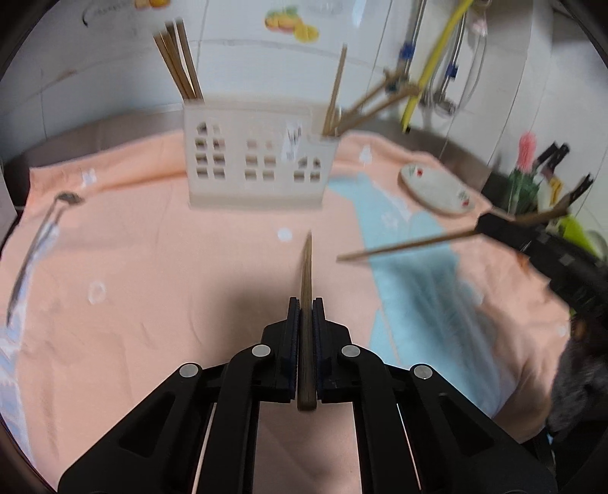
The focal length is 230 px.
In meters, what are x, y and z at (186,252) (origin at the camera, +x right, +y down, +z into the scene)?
(-0.132, 0.008, 0.235)

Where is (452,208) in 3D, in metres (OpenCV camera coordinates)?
(0.309, -0.078, 0.423)

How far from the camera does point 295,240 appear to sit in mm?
282

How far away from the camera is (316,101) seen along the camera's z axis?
0.39 m

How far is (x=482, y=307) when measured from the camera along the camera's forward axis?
9.94 inches

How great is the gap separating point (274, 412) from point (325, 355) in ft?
0.38

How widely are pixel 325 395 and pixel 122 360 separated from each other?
0.604 ft

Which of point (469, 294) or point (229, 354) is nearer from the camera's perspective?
point (229, 354)

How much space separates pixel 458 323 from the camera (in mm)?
230

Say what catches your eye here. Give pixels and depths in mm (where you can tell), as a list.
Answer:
- brown chopstick (306, 289)
- cream utensil holder (258, 152): 253 mm
- peach cloth (152, 266): 210 mm

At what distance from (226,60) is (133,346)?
410mm

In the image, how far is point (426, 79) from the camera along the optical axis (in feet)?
1.24

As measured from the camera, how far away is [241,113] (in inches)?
8.43

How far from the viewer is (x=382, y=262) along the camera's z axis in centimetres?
28.5

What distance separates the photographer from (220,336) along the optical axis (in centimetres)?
17.9

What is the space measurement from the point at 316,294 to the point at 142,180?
32.5cm

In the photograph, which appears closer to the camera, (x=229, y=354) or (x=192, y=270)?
(x=229, y=354)
